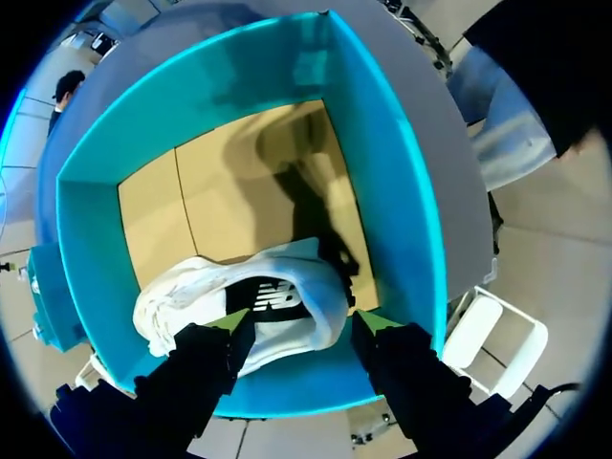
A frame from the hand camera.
Which is nearer to the camera, would you say: the point at <271, 204> or the shoebox @ <383, 190>?
[A] the shoebox @ <383, 190> [B] the point at <271, 204>
=> [A] the shoebox @ <383, 190>
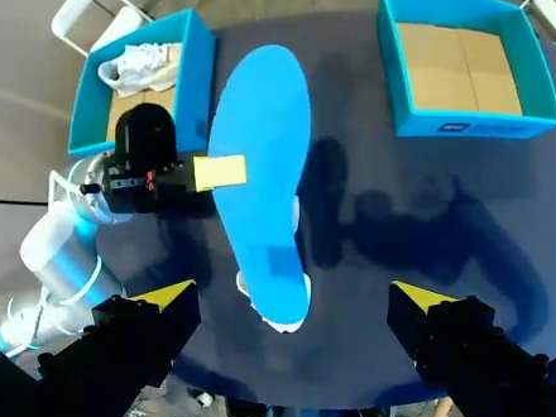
Which is nearer to the camera, would you say: the shoe @ <279, 320> or the insole @ <262, 163>?
[A] the shoe [B] the insole
=> [B] the insole
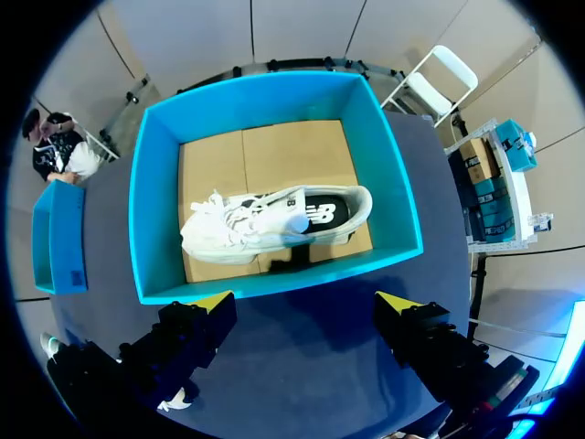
Which is nearer to the camera, would you say: the point at <443, 135> or the white shoe @ <266, 225>?
[A] the point at <443, 135> [B] the white shoe @ <266, 225>
=> [B] the white shoe @ <266, 225>
